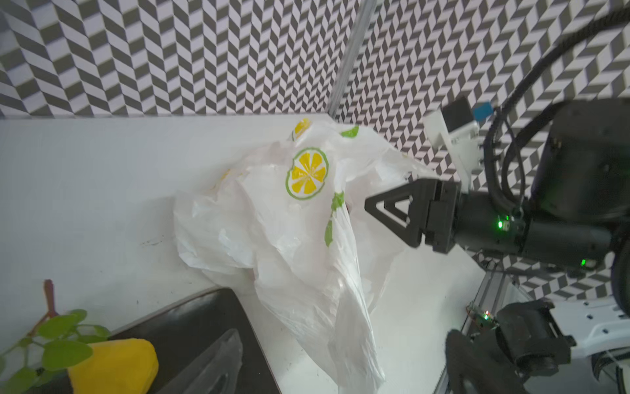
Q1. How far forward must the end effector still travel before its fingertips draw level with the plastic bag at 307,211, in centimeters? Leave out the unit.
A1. 16

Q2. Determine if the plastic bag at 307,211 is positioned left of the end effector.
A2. Yes

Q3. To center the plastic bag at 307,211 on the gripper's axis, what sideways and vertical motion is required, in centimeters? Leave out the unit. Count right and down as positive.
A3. -3, 2

